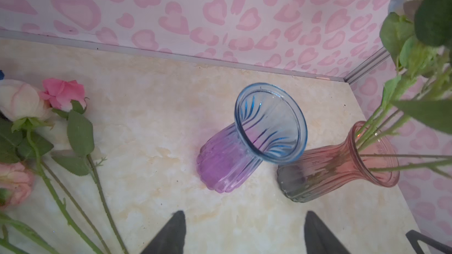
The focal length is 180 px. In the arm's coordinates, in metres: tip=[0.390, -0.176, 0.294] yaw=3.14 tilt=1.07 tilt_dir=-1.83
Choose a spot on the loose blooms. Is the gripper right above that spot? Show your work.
Loose blooms: at (62, 93)
Where the gripper would land: (175, 231)
Error right in the picture: about -0.212 m
Error up in the picture: about 0.178 m
Picture right, in the arm's axes = (cos(yaw), sin(yaw)) = (cos(3.14), sin(3.14)) = (-1.000, 0.002)
Picture up, in the arm's axes = (-sin(yaw), cos(yaw)) = (-0.002, -1.000)
Move = error right * picture right + error up * picture up = -0.212 * (-1.000, 0.002) + 0.178 * (-0.002, -1.000) = (0.212, -0.178) m
Target = tip + move = (0.390, -0.176) + (0.212, -0.178) = (0.602, -0.354) m
Distance to move = sqrt(0.212^2 + (-0.178)^2) = 0.277 m
Lined up (within 0.02 m)? 0.277 >= 0.02, so no
